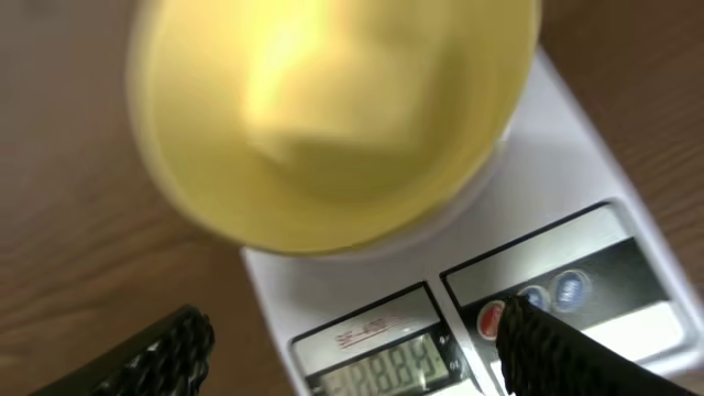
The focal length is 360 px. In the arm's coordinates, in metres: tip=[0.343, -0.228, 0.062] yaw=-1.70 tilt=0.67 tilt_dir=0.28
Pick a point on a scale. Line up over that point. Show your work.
Scale: pixel (528, 209)
Going straight down, the gripper lands at: (392, 300)
Gap right in the picture ~ 0.053 m
Gap up in the picture ~ 0.036 m
Picture right, in the arm's axes = (cos(yaw), sin(yaw)) = (cos(-1.70), sin(-1.70)) = (-0.129, -0.992)
Picture up, in the arm's axes = (-sin(yaw), cos(yaw)) = (0.992, -0.129)
Move = gap right * picture right + gap up * picture up = 0.053 * (-0.129, -0.992) + 0.036 * (0.992, -0.129) = (0.029, -0.057) m
Target = tip + move = (0.343, -0.228) + (0.029, -0.057) = (0.372, -0.285) m
Distance to move = sqrt(0.029**2 + (-0.057)**2) = 0.064 m
Already lined up (within 0.02 m)? 0.064 >= 0.02, so no
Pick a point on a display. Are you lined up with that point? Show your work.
Display: pixel (384, 358)
Going straight down, the gripper lands at: (392, 300)
Gap right in the picture ~ -0.004 m
Gap up in the picture ~ -0.024 m
Picture right, in the arm's axes = (cos(yaw), sin(yaw)) = (cos(-1.70), sin(-1.70)) = (-0.129, -0.992)
Picture up, in the arm's axes = (-sin(yaw), cos(yaw)) = (0.992, -0.129)
Move = gap right * picture right + gap up * picture up = -0.004 * (-0.129, -0.992) + (-0.024) * (0.992, -0.129) = (-0.023, 0.007) m
Target = tip + move = (0.343, -0.228) + (-0.023, 0.007) = (0.320, -0.221) m
Distance to move = sqrt((-0.023)**2 + 0.007**2) = 0.024 m
Lined up (within 0.02 m)? 0.024 >= 0.02, so no
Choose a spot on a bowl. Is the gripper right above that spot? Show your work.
Bowl: pixel (329, 121)
Going straight down, the gripper lands at: (392, 300)
Gap right in the picture ~ -0.021 m
Gap up in the picture ~ 0.071 m
Picture right, in the arm's axes = (cos(yaw), sin(yaw)) = (cos(-1.70), sin(-1.70)) = (-0.129, -0.992)
Picture up, in the arm's axes = (-sin(yaw), cos(yaw)) = (0.992, -0.129)
Move = gap right * picture right + gap up * picture up = -0.021 * (-0.129, -0.992) + 0.071 * (0.992, -0.129) = (0.073, 0.012) m
Target = tip + move = (0.343, -0.228) + (0.073, 0.012) = (0.416, -0.216) m
Distance to move = sqrt(0.073**2 + 0.012**2) = 0.074 m
Lined up (within 0.02 m)? 0.074 >= 0.02, so no
